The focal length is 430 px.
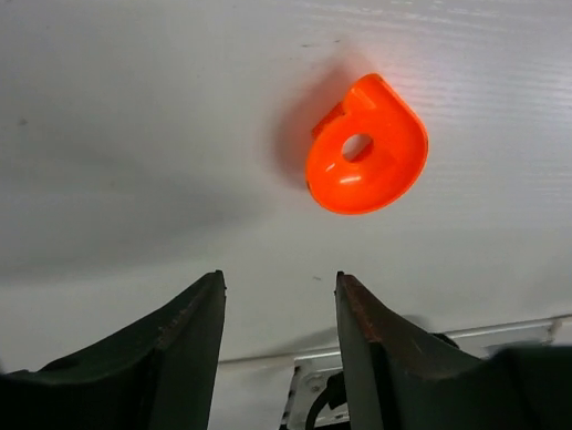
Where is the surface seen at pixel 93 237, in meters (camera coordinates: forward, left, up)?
(0.179, 0.079, -0.009)

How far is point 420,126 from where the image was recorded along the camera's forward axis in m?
0.154

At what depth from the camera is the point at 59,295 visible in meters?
0.195

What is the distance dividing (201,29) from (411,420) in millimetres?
125

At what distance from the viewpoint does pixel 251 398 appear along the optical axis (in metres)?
0.274

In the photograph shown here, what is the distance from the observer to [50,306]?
7.82 inches

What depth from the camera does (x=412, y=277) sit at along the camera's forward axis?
23.9 centimetres

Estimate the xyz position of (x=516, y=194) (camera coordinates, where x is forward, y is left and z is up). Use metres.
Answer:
(0.213, -0.115, 0.010)

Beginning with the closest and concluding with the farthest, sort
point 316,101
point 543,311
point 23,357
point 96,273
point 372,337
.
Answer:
point 372,337 < point 316,101 < point 96,273 < point 23,357 < point 543,311

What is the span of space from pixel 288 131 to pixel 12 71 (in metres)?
0.090

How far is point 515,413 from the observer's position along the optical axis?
0.113 ft

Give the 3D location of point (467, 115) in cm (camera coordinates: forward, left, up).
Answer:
(17.7, -7.5, 4.1)

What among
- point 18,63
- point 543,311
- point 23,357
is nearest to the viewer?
point 18,63

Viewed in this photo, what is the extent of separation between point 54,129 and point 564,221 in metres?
0.250

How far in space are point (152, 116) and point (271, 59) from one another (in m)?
0.045

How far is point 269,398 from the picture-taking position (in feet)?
0.913

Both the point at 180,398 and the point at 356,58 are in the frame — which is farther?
the point at 356,58

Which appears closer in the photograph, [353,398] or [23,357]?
[353,398]

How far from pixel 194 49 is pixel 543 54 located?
0.132 metres

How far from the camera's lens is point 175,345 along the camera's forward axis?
9.2 cm

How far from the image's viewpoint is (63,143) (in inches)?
5.94

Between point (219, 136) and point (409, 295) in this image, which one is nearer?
point (219, 136)

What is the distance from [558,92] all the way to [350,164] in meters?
0.095
